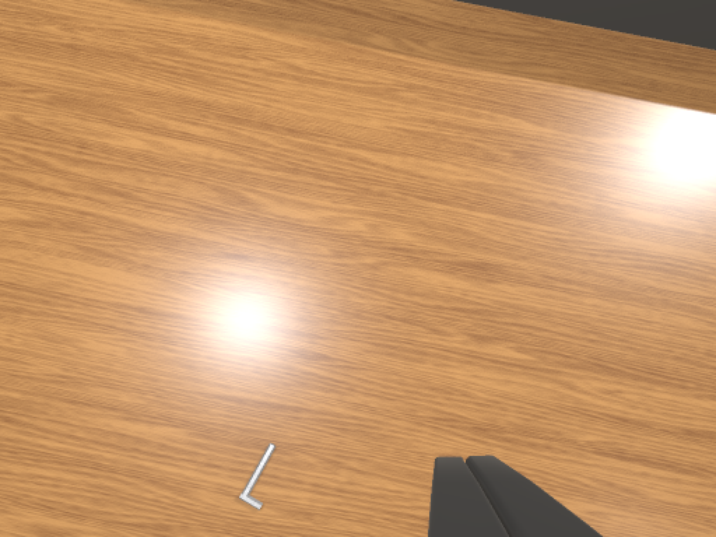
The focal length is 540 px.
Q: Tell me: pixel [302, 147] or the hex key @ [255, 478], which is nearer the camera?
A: the hex key @ [255, 478]
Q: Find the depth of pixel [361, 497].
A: 36.0 cm
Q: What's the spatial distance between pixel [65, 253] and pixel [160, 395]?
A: 12.6 cm
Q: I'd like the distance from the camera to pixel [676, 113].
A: 42.7 cm
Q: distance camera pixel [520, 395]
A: 37.7 cm
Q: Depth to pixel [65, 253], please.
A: 39.0 cm
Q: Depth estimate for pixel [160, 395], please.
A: 37.1 cm
